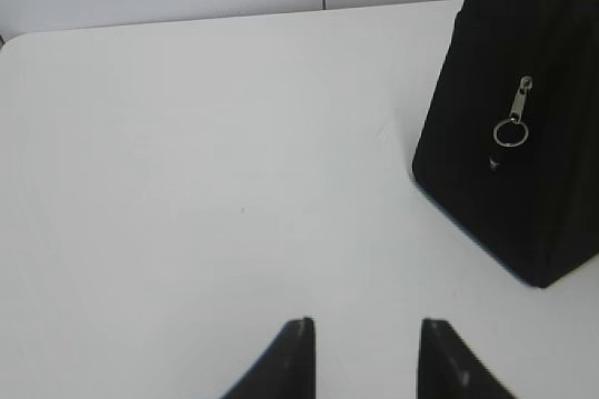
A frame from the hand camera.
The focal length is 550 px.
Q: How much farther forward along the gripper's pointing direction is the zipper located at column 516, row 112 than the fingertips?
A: 28.6 centimeters
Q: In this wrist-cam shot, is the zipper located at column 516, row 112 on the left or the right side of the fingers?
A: right
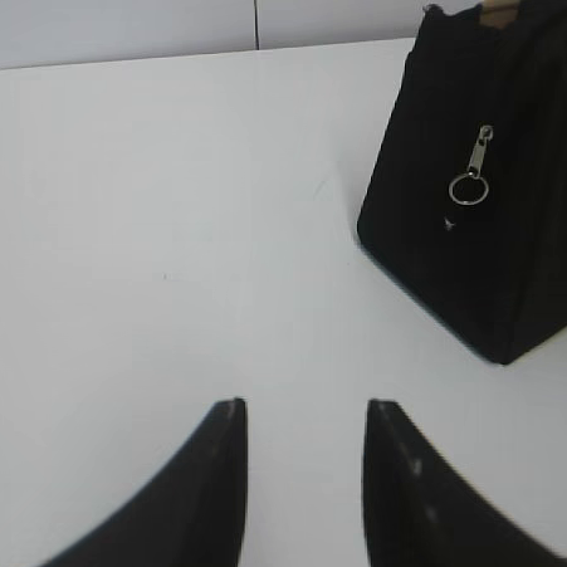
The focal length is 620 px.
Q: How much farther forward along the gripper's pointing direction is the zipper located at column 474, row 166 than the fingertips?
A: 28.6 centimeters
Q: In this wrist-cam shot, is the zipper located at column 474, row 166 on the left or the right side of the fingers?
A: right
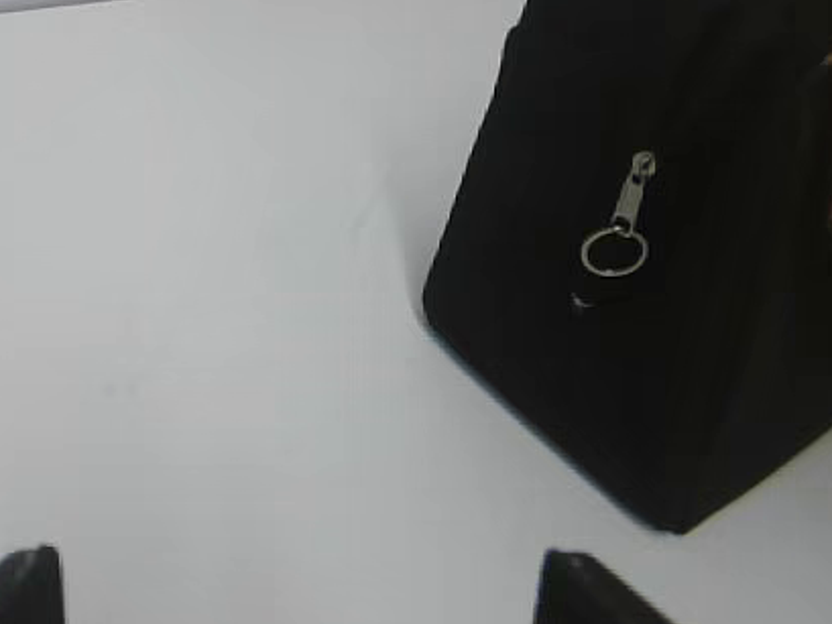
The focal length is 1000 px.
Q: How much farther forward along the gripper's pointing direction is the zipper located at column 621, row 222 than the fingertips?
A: 26.7 centimeters
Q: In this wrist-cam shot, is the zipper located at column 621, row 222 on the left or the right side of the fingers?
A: right
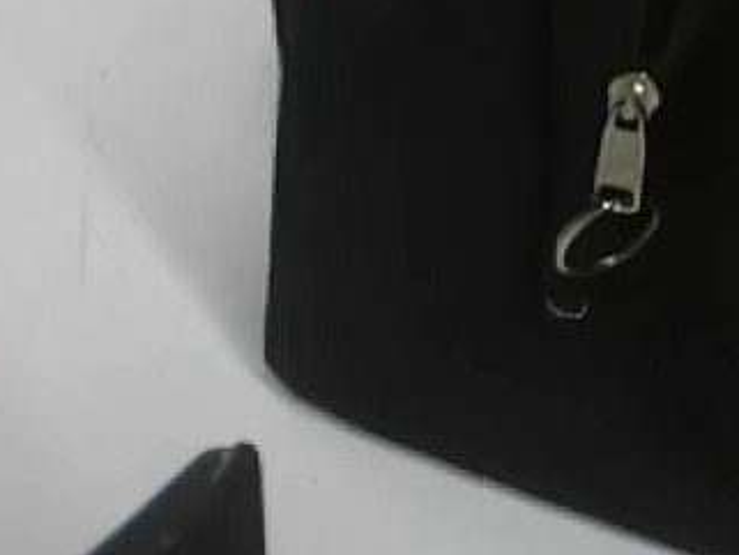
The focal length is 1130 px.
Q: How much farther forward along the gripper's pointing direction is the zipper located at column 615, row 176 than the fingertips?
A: 10.3 centimeters
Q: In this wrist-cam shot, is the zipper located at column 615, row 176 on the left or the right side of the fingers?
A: right
